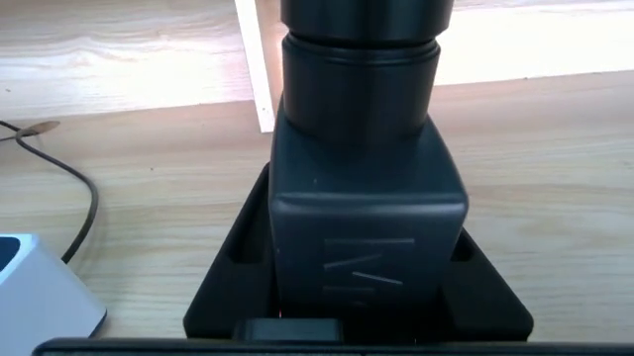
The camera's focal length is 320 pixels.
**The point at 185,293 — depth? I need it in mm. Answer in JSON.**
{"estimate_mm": 204}

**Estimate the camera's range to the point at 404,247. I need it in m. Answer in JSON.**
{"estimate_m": 0.06}

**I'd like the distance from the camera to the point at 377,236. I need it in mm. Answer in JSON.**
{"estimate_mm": 62}

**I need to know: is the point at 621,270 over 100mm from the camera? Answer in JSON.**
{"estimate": true}

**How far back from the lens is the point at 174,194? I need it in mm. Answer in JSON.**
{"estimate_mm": 284}

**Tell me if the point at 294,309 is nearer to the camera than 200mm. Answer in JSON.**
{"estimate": true}

